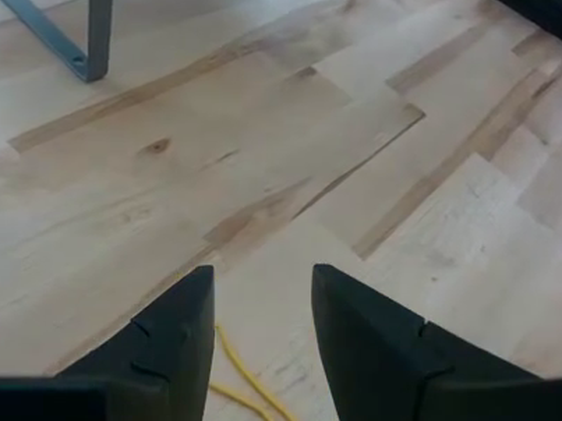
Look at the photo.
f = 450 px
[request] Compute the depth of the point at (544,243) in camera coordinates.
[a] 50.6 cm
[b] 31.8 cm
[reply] b
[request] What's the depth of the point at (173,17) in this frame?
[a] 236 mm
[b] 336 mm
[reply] b
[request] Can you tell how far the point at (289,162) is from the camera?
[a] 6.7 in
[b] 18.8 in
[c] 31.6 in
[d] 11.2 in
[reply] d
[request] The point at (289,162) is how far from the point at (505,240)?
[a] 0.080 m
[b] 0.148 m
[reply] b
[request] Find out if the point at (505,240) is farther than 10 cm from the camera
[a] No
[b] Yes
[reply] b
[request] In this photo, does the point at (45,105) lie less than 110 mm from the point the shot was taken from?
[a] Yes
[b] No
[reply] b
